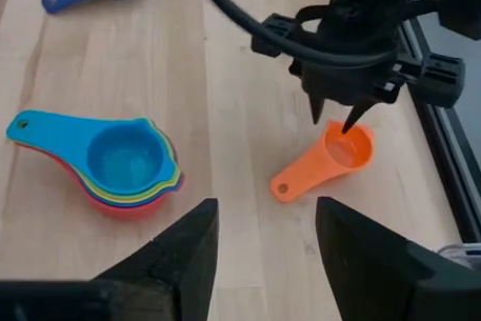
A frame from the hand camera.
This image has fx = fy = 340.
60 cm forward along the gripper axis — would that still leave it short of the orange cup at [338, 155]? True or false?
False
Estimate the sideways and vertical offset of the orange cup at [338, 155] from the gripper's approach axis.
The in-plane displacement from the gripper axis to the orange cup at [338, 155] amounts to 10.8 cm right and 8.4 cm down.
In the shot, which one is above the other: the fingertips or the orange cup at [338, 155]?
In the shot, the orange cup at [338, 155] is above the fingertips.
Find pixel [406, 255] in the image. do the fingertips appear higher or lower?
The fingertips are higher in the image.
